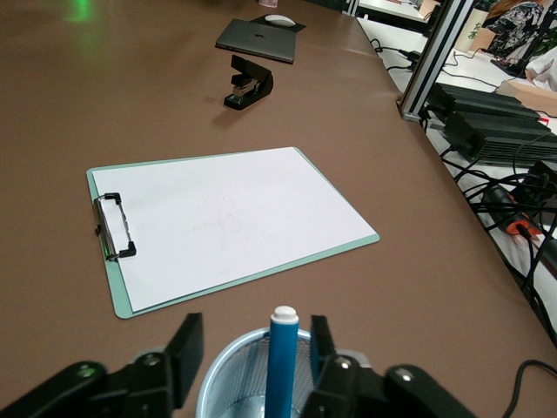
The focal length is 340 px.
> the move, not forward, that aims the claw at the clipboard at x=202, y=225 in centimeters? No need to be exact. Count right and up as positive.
-8, 2
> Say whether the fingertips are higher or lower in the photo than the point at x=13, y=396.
higher
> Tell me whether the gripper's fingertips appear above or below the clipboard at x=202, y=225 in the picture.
below
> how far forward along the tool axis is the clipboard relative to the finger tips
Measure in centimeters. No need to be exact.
22
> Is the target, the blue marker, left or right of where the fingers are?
right
